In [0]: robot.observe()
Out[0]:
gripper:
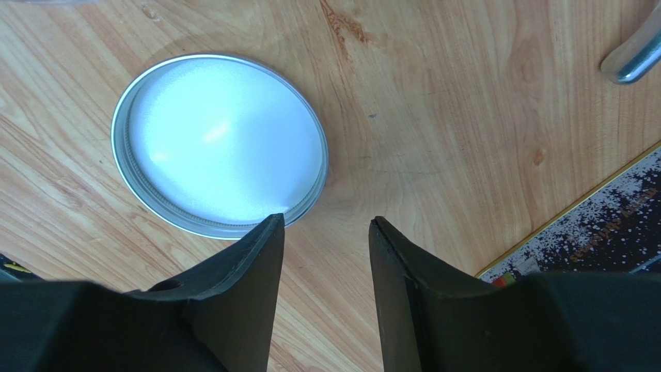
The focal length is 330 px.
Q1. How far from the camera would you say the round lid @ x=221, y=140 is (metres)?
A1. 0.141 m.

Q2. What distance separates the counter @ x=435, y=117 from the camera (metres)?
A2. 0.144 m.

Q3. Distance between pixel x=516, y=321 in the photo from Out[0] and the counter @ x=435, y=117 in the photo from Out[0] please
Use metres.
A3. 0.117 m.

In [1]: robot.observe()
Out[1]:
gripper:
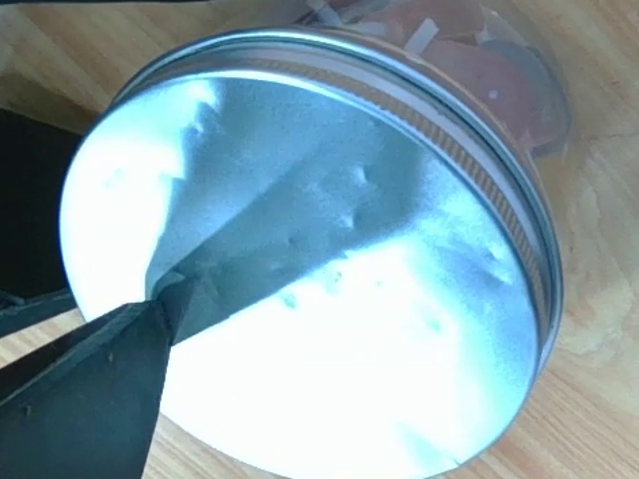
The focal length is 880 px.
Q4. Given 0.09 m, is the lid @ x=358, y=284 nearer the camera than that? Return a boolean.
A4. False

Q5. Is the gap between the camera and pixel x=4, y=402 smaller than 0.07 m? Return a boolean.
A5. False

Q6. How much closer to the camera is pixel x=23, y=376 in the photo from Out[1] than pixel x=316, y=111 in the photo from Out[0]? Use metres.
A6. 0.028 m.

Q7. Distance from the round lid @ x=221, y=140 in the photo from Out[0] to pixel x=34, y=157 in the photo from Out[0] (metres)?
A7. 0.081 m.

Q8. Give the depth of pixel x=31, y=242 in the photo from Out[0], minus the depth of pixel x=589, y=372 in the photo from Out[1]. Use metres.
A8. -0.046 m.

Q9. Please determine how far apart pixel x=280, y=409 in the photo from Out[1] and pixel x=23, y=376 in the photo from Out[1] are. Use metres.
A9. 0.050 m.

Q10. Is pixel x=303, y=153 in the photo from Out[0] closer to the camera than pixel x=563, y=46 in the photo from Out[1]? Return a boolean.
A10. True

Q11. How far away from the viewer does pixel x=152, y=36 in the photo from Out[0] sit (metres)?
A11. 0.118 m.

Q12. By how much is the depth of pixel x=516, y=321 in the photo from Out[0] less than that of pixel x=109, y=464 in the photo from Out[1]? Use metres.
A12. 0.089 m.

